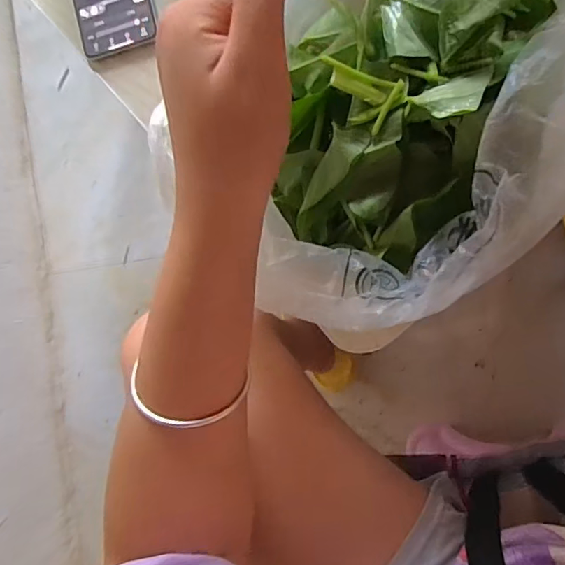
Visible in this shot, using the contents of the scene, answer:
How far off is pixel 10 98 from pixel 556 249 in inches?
38.50

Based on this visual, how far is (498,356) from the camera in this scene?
797 mm

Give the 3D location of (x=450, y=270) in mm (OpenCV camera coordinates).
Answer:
(98, -7, 288)

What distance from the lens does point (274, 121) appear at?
0.667ft

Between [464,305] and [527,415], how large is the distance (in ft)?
0.651

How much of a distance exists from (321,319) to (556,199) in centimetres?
15.8

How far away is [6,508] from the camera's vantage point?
33.34 inches

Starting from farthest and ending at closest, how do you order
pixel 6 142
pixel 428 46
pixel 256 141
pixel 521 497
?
pixel 6 142 → pixel 521 497 → pixel 428 46 → pixel 256 141

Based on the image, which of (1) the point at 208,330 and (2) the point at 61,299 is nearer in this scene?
(1) the point at 208,330

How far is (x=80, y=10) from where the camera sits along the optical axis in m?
0.476

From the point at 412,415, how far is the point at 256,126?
29.19 inches

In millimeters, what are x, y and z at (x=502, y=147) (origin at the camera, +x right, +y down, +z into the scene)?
(126, -77, 278)

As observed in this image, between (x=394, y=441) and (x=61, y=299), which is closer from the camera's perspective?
(x=394, y=441)

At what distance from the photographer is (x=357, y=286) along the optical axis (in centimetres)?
31.3

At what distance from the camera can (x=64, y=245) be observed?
981mm

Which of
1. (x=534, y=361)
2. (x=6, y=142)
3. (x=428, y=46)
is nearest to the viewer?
(x=428, y=46)

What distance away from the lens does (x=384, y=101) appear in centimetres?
30.4

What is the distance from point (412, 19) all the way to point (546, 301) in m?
0.597

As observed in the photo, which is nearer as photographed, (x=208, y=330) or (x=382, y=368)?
(x=208, y=330)

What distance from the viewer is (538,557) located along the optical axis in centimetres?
39.1

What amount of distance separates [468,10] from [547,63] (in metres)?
0.063

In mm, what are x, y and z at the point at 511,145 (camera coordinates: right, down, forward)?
(131, -78, 278)

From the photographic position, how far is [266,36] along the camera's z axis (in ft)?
0.610
